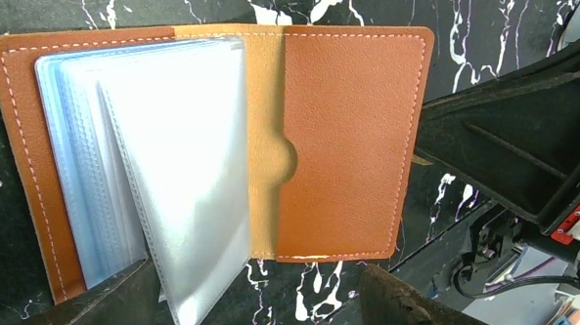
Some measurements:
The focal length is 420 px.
how far is the hand from the card holder at (337, 75) at the finger tips
[mm]
78 mm
